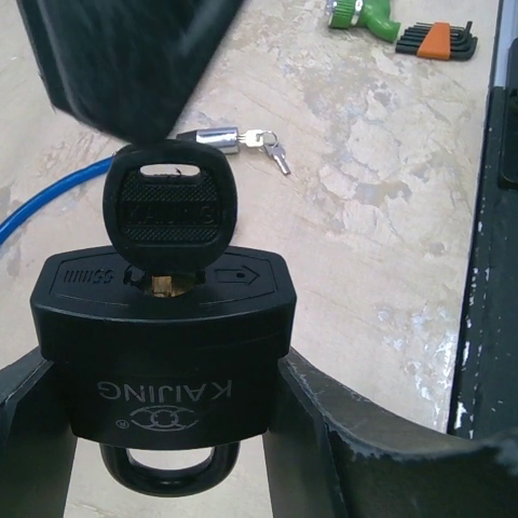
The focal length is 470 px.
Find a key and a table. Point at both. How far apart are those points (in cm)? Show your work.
Key: pixel (167, 210), depth ≈ 9.2 cm
Table: pixel (380, 270), depth ≈ 37.1 cm
Offset across the image ≈ 15.3 cm
Depth offset = 37.1 - 9.2 = 27.9 cm
Total distance = sqrt(offset across the image^2 + depth offset^2) = sqrt(15.3^2 + 27.9^2) = 31.8 cm
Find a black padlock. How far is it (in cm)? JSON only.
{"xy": [164, 346], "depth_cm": 9.6}
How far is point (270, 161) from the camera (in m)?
0.45
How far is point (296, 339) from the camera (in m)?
0.35
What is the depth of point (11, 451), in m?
0.08
